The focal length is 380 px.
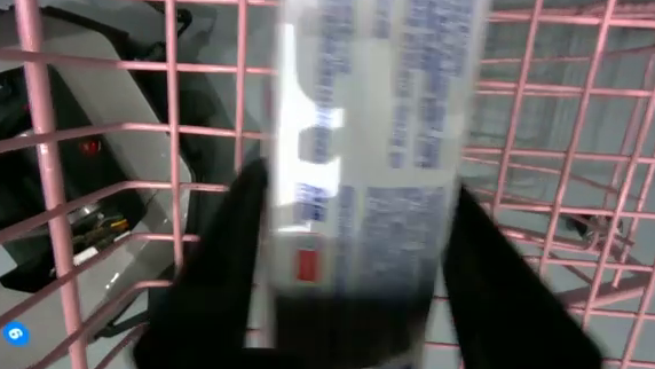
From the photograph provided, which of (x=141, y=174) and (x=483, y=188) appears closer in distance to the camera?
(x=141, y=174)

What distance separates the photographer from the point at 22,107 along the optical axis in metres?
0.570

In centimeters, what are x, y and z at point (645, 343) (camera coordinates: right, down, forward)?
(68.9, 34.5, 85.8)

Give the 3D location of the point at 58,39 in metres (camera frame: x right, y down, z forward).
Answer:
(-0.370, -0.200, 0.511)

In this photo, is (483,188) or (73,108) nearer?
(73,108)

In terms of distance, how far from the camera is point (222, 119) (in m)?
0.766

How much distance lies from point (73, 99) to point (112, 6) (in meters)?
0.242

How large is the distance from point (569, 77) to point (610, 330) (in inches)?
22.44

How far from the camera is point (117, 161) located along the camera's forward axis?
551mm

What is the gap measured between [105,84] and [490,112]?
0.638 metres

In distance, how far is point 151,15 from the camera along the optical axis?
666 millimetres

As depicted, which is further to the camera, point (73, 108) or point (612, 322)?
point (612, 322)

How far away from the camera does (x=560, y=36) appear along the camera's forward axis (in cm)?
66.7

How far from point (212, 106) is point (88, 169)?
0.271 m

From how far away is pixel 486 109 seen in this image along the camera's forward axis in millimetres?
712

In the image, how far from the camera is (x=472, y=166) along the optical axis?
29.41 inches

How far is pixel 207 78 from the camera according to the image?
748mm
